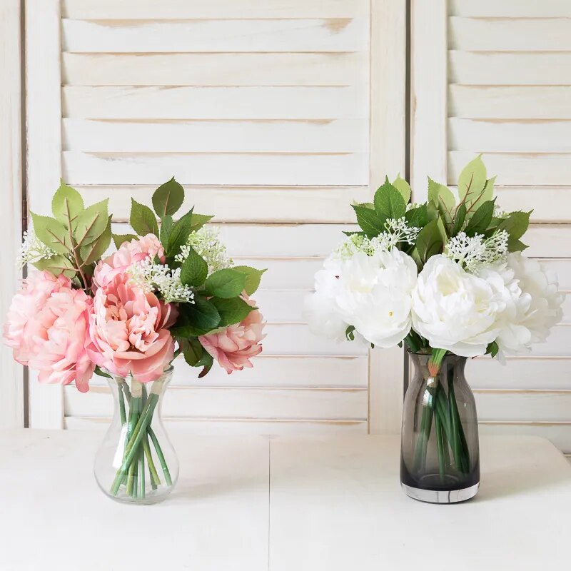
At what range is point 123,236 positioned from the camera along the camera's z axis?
0.90 m

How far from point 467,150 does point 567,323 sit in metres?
0.37

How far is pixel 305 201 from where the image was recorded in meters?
1.17

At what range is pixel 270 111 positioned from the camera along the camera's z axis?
117cm

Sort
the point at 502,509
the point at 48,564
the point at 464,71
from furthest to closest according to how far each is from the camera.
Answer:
the point at 464,71, the point at 502,509, the point at 48,564

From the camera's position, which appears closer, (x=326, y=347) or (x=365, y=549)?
(x=365, y=549)

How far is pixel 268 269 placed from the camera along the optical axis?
1177 millimetres

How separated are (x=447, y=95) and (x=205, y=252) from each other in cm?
60

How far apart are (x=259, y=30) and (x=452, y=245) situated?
611 mm

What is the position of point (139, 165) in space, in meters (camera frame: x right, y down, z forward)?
(-0.27, -0.22, 1.17)

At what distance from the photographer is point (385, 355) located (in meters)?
1.18

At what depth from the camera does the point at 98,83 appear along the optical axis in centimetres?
117

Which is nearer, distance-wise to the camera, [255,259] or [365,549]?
[365,549]

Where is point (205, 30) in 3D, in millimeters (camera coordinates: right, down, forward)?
(-145, -459, 1152)

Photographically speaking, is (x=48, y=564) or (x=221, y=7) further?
(x=221, y=7)

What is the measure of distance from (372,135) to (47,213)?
0.61 meters

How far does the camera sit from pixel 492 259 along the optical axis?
31.0 inches

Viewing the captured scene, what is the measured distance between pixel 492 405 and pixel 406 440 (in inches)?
15.3

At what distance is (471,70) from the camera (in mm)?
1148

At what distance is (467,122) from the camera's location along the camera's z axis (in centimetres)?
116

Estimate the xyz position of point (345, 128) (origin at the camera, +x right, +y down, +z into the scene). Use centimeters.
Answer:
(11, -29, 116)

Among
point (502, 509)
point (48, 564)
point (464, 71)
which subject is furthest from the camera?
point (464, 71)

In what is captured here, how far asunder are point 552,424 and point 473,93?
24.5 inches
